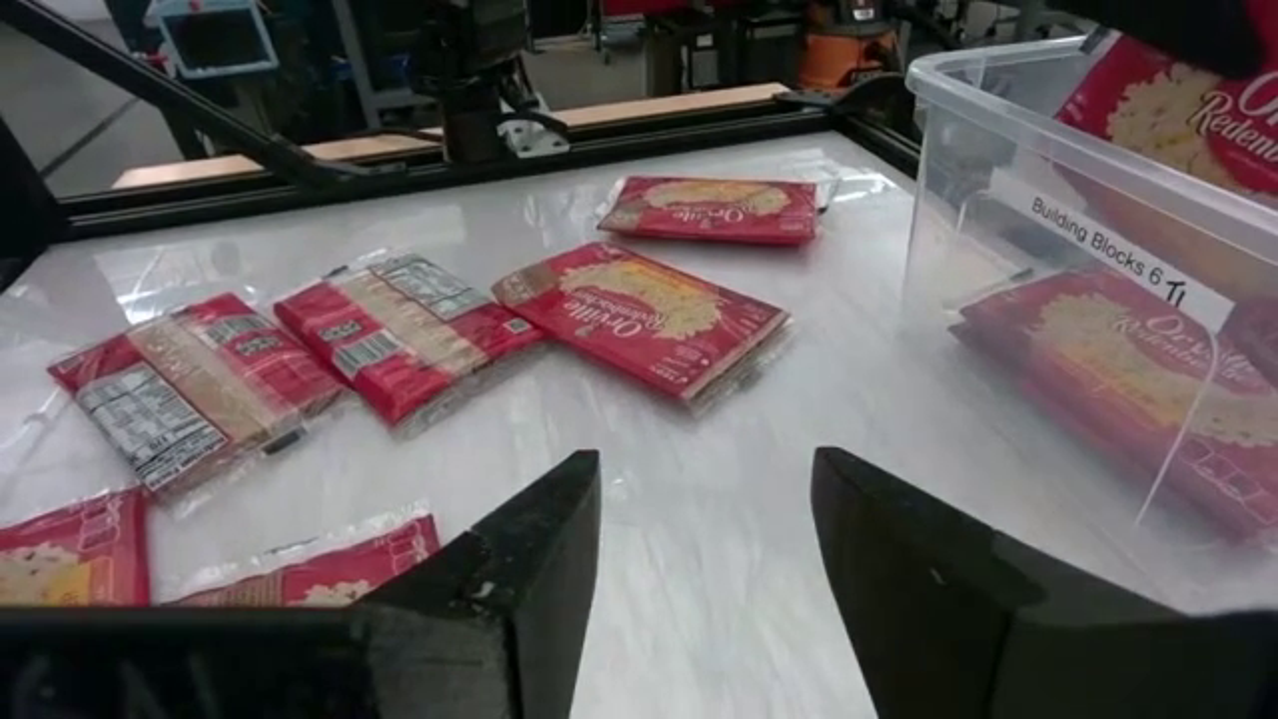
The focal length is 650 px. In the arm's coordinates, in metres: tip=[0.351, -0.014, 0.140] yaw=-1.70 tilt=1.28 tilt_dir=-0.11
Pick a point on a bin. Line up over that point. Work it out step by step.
Bin: at (959, 162)
Going straight down, the gripper lands: below the picture
Gap right in the picture ≈ 0.133 m
Gap up in the picture ≈ 0.214 m
Picture right, in the arm's axes = (cos(yaw), sin(yaw)) = (cos(-1.70), sin(-1.70)) = (-0.129, -0.992)
Picture up, in the arm's axes = (-sin(yaw), cos(yaw)) = (0.992, -0.129)
Move = gap right × picture right + gap up × picture up = 0.133 × (-0.129, -0.992) + 0.214 × (0.992, -0.129) = (0.195, -0.160) m
New position = tip + move = (0.351, -0.014) + (0.195, -0.160) = (0.546, -0.174) m
Distance to move = √(0.195² + (-0.160)²) = 0.252 m
Lined up already (within 0.02 m)? 0.252 ≥ 0.02, so no
